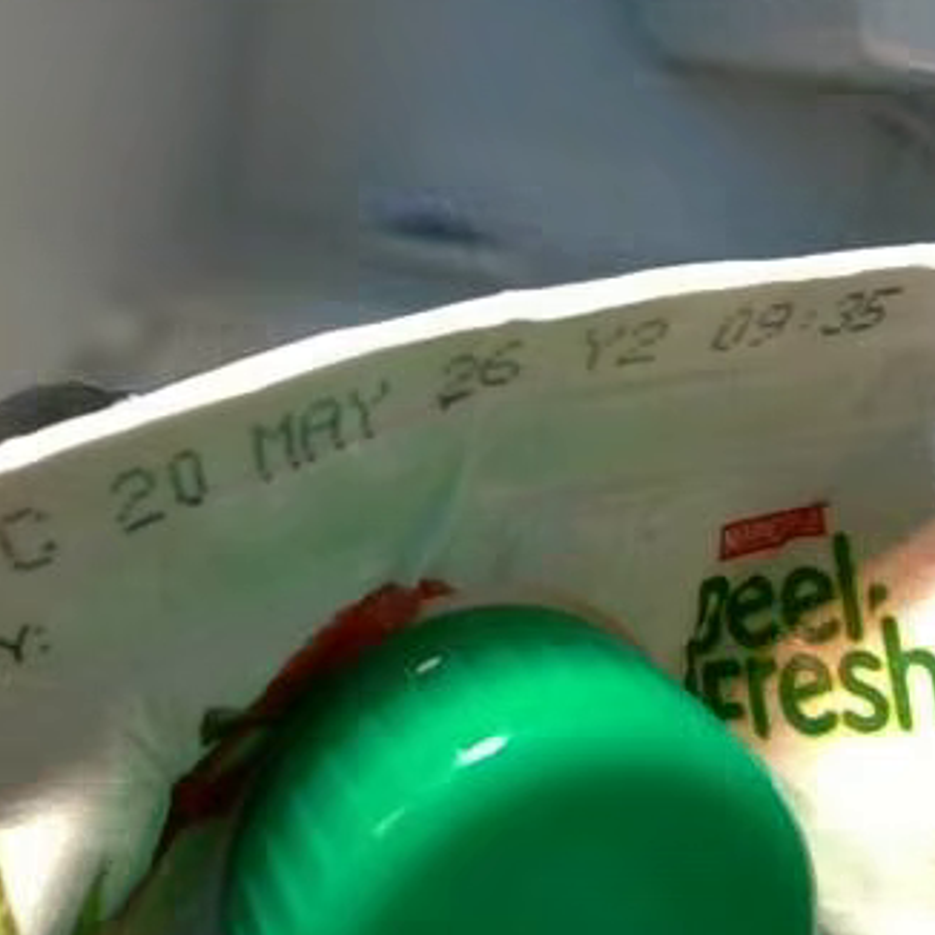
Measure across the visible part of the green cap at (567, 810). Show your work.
Actual size ~ 2.9 cm
Edge pixels: (245, 810), (790, 810)
Size in pixels = 790 - 245 = 545 px
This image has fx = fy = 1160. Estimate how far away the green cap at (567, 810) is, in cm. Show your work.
Depth = focal length * actual size / size in pixels = 1160 * 2.9 / 545 = 6.2 cm
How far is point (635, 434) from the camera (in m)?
0.065
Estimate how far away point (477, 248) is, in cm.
43.3
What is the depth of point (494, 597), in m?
0.067
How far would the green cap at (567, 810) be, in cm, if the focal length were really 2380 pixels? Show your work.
Depth = focal length * actual size / size in pixels = 2380 * 2.9 / 545 = 12.7 cm
